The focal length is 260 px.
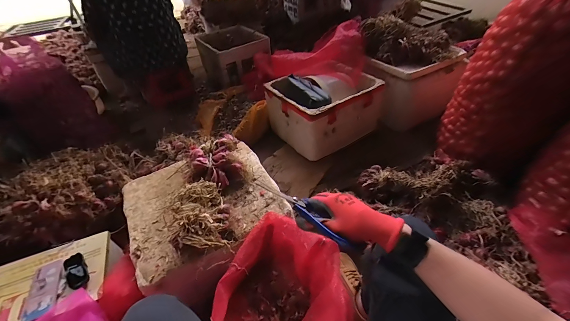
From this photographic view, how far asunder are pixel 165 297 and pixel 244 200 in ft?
1.23

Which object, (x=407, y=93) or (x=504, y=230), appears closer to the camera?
(x=504, y=230)

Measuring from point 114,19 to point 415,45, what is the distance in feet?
5.51

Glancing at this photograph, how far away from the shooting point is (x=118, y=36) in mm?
1495

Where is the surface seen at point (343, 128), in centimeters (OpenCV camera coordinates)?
(30.7, -17.1, 136.9)

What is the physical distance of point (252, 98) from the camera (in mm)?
1738

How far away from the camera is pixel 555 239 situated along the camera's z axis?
836 millimetres

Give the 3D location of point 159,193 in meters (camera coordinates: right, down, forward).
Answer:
(-0.412, 0.107, 0.849)

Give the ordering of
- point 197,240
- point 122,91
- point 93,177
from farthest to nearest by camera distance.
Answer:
1. point 122,91
2. point 93,177
3. point 197,240

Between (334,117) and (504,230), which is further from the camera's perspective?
(334,117)

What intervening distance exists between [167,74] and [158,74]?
55mm

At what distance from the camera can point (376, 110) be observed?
4.912 feet

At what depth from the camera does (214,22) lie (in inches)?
96.86

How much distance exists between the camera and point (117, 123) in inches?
75.45

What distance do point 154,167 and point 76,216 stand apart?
320mm

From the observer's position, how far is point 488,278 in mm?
338

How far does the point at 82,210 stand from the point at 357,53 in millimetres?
1488

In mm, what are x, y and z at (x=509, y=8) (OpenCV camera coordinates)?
(769, -522, 889)

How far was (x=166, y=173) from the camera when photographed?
908 millimetres

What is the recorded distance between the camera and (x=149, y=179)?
2.945 ft

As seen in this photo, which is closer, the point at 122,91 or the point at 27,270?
the point at 27,270

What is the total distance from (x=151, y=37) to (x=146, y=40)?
0.04 m

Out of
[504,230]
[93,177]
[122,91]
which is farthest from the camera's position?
[122,91]
